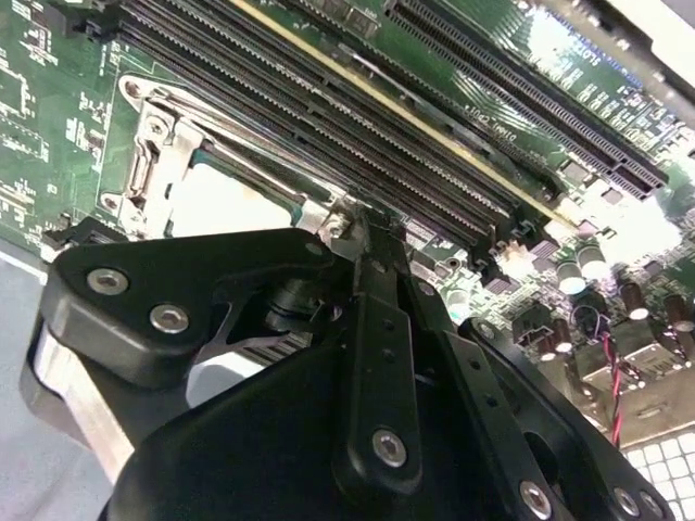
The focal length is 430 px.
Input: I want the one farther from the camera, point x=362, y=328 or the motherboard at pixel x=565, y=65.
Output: motherboard at pixel x=565, y=65
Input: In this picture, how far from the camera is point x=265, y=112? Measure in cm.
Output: 13.5
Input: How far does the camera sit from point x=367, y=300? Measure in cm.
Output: 9.6
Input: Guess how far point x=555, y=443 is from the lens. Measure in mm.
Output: 92
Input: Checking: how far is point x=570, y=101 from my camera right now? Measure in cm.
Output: 11.2
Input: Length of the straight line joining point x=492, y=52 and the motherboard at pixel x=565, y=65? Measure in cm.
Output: 2.2
